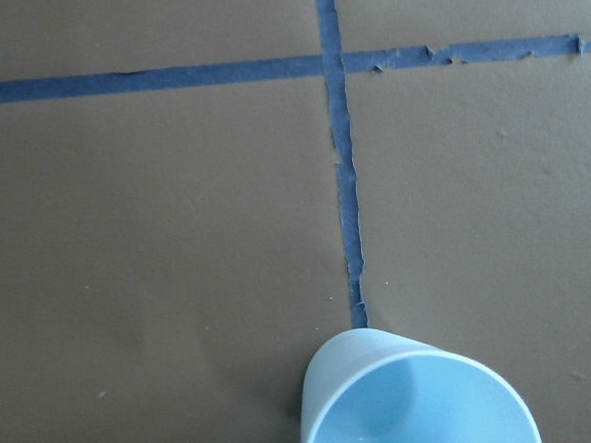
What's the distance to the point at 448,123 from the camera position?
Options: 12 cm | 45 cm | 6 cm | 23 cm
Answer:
23 cm
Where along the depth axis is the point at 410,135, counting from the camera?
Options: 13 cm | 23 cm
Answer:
23 cm
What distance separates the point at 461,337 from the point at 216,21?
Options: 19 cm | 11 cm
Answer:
19 cm
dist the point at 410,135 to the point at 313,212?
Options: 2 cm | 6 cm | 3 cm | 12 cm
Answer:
6 cm
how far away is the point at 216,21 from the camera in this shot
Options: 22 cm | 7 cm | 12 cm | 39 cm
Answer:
22 cm
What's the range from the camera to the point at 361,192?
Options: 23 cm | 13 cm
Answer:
23 cm
